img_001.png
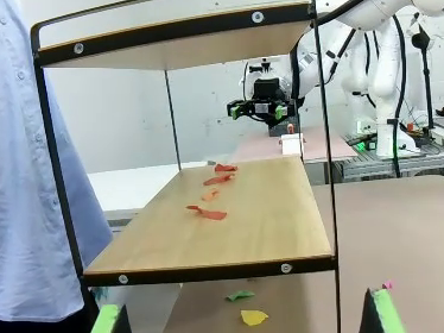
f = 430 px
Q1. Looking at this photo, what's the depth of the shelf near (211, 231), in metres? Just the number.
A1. 0.39

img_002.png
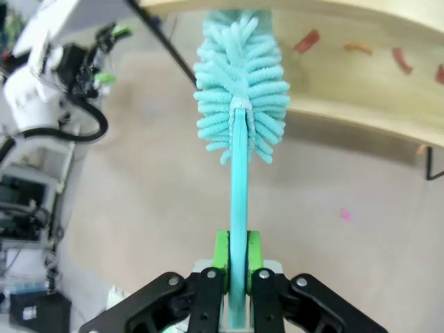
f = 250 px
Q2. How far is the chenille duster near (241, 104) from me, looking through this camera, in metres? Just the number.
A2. 0.14

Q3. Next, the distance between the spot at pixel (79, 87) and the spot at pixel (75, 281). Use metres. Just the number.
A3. 1.83

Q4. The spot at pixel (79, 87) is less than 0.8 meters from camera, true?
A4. yes

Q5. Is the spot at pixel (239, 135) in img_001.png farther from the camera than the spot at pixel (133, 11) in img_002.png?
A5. yes

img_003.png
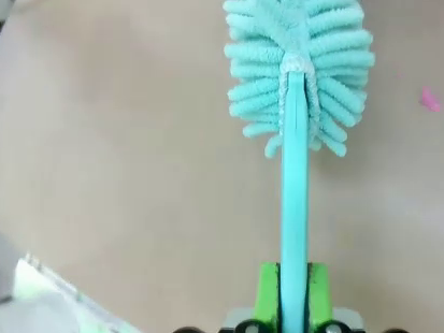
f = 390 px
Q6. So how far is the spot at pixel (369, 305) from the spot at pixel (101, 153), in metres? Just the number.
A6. 0.31

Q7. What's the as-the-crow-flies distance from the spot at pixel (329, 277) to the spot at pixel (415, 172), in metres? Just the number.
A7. 0.11

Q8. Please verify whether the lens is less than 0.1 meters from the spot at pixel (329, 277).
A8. no

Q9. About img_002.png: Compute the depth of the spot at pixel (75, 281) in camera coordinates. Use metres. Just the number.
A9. 1.62

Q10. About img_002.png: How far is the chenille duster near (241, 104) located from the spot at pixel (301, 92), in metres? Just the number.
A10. 0.20

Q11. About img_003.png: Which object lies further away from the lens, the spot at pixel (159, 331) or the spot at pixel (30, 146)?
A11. spot at pixel (30, 146)

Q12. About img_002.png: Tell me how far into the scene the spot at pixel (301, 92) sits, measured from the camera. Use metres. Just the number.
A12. 0.30

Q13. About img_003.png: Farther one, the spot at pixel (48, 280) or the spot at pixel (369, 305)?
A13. spot at pixel (48, 280)

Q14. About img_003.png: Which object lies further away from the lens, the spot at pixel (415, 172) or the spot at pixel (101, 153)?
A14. spot at pixel (101, 153)

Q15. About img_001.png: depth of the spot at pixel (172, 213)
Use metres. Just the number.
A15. 0.46

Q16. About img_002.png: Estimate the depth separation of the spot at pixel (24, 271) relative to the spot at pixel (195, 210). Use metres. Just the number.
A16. 0.99

